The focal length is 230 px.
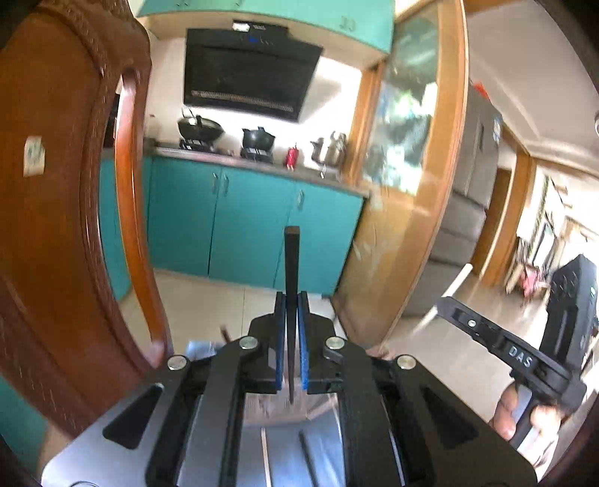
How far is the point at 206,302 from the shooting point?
4.023 feet

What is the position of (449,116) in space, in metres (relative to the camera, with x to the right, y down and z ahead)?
(0.662, -0.518, 0.674)

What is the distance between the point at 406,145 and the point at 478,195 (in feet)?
2.717

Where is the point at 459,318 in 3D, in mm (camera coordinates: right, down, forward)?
(135, 61, 138)

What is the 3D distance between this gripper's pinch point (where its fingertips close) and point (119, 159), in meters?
0.264

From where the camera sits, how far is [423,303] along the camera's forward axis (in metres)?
1.476

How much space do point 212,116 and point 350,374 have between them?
1769 mm

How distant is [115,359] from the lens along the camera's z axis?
17.4 centimetres

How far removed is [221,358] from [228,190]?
3.990 ft

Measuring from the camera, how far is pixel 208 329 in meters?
1.042

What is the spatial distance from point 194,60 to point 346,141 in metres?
1.253

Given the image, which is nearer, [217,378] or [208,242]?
[217,378]

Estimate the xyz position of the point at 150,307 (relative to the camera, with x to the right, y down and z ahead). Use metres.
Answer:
(-0.215, 0.101, 0.299)

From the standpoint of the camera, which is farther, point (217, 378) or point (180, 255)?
point (180, 255)

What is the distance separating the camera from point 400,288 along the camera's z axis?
0.907m

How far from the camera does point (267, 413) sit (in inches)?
11.06

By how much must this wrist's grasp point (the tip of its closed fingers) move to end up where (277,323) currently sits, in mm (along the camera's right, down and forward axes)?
(-5, 0, -36)

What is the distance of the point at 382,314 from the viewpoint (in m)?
0.991

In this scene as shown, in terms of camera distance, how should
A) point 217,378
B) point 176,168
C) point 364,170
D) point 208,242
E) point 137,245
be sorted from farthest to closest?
1. point 364,170
2. point 208,242
3. point 176,168
4. point 137,245
5. point 217,378

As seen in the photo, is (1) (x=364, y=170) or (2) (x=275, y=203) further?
(1) (x=364, y=170)

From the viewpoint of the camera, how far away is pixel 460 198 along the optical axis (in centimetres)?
123.9

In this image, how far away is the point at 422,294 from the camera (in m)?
1.441

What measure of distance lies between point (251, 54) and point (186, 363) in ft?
5.292

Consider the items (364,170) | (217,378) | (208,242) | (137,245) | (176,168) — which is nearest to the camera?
(217,378)

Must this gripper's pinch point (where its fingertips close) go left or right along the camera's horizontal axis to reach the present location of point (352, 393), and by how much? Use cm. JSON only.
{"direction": "right", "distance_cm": 1.9}

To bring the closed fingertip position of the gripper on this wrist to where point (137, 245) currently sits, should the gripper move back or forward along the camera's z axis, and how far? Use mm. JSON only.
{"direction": "forward", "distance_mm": 130}

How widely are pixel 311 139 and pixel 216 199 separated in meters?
0.894
